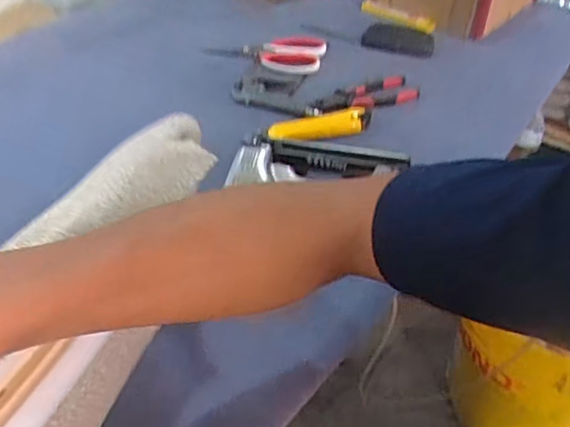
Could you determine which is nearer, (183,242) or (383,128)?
(183,242)

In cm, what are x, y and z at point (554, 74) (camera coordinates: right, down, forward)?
(39.5, -20.5, 83.5)

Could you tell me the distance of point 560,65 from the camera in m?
0.857

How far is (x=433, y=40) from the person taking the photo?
865 millimetres

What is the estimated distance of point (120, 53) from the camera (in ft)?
3.040

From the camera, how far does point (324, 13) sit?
949 mm

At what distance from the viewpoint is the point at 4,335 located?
25.1 centimetres

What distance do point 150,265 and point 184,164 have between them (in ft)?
0.389

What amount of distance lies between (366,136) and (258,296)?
1.325ft

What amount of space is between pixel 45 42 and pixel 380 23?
53.2 centimetres

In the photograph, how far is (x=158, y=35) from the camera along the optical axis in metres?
0.923

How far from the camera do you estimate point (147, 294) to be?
0.299 meters

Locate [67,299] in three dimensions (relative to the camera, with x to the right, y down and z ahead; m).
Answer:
(-0.103, 0.041, 0.270)

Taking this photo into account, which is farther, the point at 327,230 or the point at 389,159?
the point at 389,159

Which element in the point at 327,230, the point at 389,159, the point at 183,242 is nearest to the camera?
the point at 183,242

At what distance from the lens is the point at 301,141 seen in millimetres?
654

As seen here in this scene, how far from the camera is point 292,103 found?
73.6 centimetres

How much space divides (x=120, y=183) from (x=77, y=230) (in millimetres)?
45

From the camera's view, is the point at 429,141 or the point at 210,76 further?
the point at 210,76

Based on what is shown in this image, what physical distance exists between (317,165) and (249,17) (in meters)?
0.390

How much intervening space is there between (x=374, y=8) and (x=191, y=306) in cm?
70.7

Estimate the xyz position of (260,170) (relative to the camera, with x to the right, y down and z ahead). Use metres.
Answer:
(-0.026, -0.046, 0.610)

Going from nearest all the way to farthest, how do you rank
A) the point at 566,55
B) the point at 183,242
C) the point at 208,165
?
the point at 183,242
the point at 208,165
the point at 566,55
